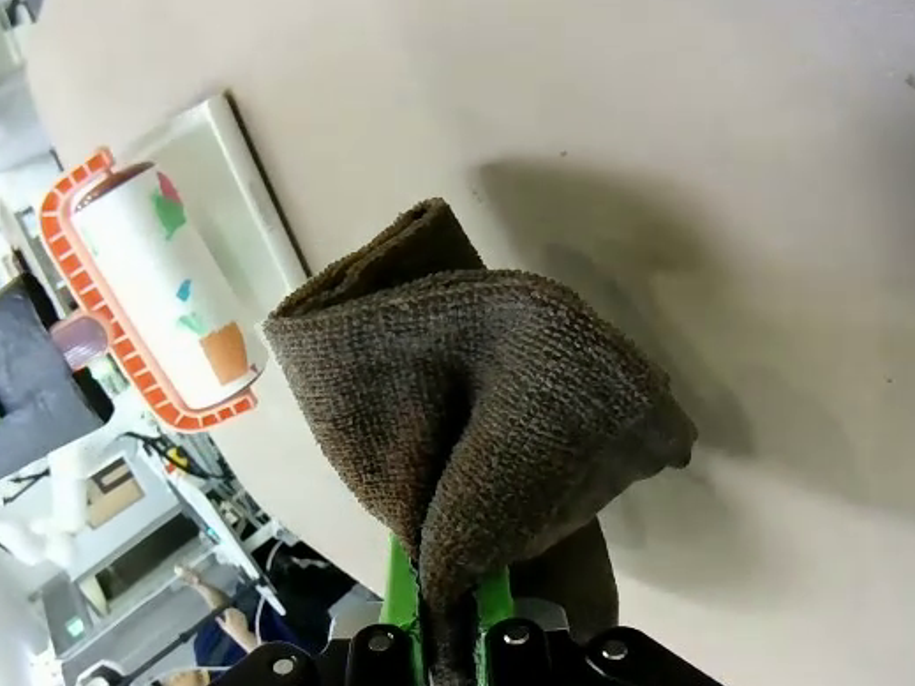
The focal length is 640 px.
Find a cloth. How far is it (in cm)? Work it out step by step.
Pixel: (480, 410)
Edge pixels: (379, 518), (667, 385)
Size in pixels = √((667 − 379)² + (518 − 385)²) = 317 px
True size ≈ 6.1 cm
Distance from the camera = focal length × true size / size in pixels = 640 × 6.1 / 317 = 12.3 cm
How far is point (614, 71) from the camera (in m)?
0.13
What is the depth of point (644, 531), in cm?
21.4
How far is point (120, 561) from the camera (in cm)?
556.3
